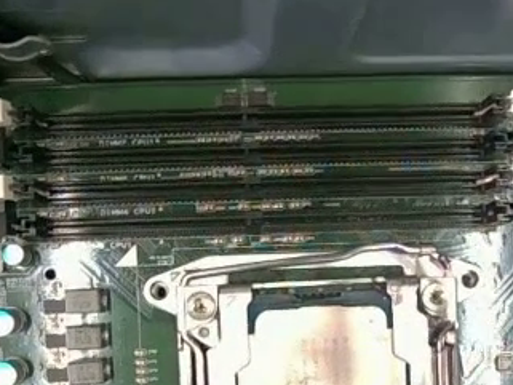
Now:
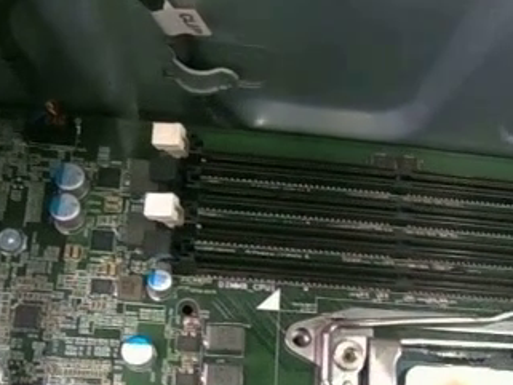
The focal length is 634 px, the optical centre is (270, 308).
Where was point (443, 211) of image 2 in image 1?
[295, 147]
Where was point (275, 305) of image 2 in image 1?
[133, 261]
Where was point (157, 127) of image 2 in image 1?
out of view
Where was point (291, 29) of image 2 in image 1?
out of view
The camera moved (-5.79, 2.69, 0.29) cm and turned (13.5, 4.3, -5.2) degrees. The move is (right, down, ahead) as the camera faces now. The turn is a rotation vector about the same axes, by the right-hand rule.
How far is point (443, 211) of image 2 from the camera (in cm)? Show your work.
In image 1: (295, 147)
Lens distortion: small
Corrected for the turn = (295, 147) rotated by (-13.5, -4.3, 5.2) degrees = (255, 300)
Shift in x = 255 - 443 = -188 px
Pixels from centre = 255 - 270 = -15 px
Depth = (focal length · move right - pixels from centre · move ahead) / shift = (634 · (-5.79) - (-15) · 0.29) / (-188) = (-3670.86 - (-4.35)) / (-188) = -3666.51 / (-188) = 19.5 cm
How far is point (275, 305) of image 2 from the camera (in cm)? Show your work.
In image 1: (133, 261)
Lens distortion: small
Corrected for the turn = (133, 261) rotated by (-13.5, -4.3, 5.2) degrees = (79, 397)
Shift in x = 79 - 275 = -196 px
Pixels from centre = 79 - 270 = -191 px
Depth = (focal length · move right - pixels from centre · move ahead) / shift = (634 · (-5.79) - (-191) · 0.29) / (-196) = (-3670.86 - (-55.39)) / (-196) = -3615.47 / (-196) = 18.4 cm
